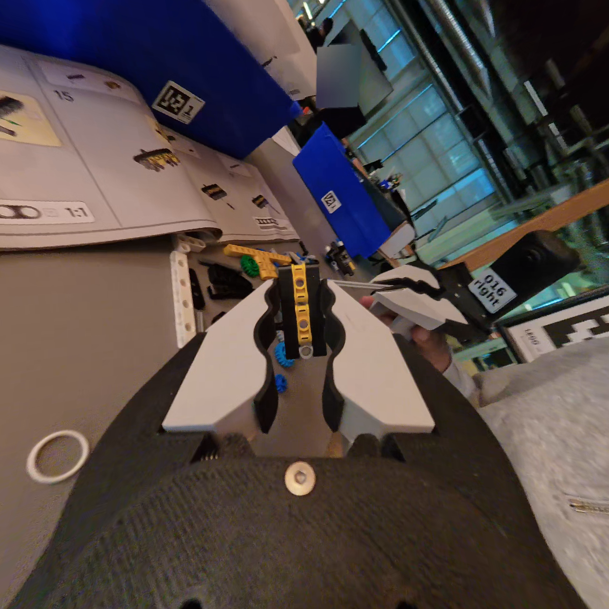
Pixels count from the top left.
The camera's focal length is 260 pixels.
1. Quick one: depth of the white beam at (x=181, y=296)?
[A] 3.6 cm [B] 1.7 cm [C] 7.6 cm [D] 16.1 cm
[D]
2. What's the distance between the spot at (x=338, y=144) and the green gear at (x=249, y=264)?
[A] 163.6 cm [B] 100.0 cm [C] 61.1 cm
[C]
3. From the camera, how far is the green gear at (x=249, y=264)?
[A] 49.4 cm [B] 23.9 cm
[B]
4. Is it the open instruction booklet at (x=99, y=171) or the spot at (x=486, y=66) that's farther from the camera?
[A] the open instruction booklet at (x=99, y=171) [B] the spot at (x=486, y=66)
[B]
